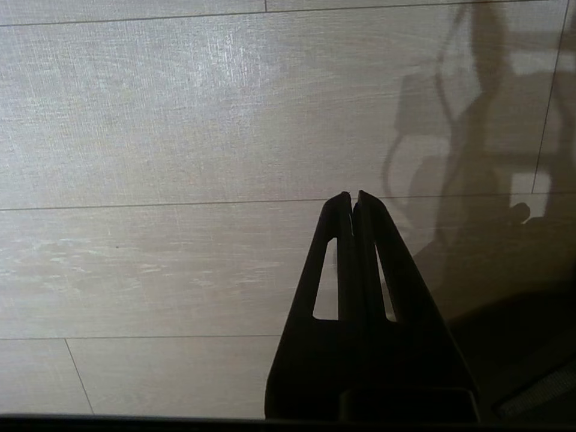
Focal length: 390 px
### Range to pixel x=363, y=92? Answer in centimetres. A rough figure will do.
Maybe 40 centimetres.

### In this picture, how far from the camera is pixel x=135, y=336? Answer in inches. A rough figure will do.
I'd say 22 inches.

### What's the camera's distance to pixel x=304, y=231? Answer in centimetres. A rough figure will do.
Close to 47 centimetres.

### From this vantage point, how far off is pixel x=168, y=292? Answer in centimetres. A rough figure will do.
About 53 centimetres.

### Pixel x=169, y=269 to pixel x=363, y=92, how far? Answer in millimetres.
321 millimetres or so.

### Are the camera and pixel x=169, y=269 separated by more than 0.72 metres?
No

